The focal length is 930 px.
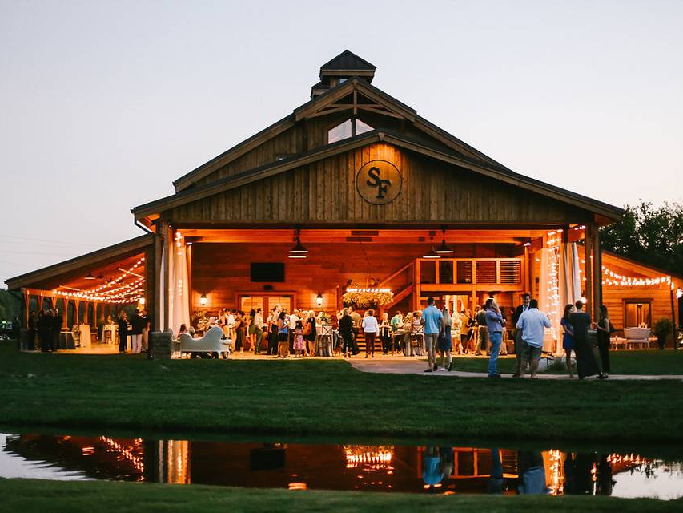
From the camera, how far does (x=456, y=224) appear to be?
2582 centimetres

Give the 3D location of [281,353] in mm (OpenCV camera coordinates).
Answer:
(-1812, 2912, 28136)

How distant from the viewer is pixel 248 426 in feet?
40.5

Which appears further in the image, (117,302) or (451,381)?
(117,302)

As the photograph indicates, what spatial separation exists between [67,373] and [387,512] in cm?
1462

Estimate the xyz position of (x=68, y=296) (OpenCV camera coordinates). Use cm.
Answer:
(-1172, 174, 4013)

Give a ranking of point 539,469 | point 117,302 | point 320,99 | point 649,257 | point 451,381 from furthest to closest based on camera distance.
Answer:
point 649,257 → point 117,302 → point 320,99 → point 451,381 → point 539,469

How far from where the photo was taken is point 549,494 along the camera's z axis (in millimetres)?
7977

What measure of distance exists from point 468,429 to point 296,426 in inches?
88.1

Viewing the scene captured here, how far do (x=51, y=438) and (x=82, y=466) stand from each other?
2.35 meters

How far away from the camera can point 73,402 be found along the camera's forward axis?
47.3ft

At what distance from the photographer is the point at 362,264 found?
3540 cm

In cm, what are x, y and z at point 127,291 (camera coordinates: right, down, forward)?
(-1037, 169, 4533)

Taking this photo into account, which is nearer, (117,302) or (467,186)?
(467,186)

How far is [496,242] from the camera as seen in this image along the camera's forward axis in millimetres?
33865

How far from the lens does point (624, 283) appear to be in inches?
1495

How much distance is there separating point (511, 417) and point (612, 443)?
1.70 meters

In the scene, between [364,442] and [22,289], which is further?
[22,289]

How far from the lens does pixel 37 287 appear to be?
3481 cm

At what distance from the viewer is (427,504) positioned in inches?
280

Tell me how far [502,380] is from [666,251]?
2530 inches

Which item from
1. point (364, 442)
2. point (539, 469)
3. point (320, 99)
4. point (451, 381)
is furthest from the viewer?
point (320, 99)

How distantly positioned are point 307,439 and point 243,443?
0.82 m
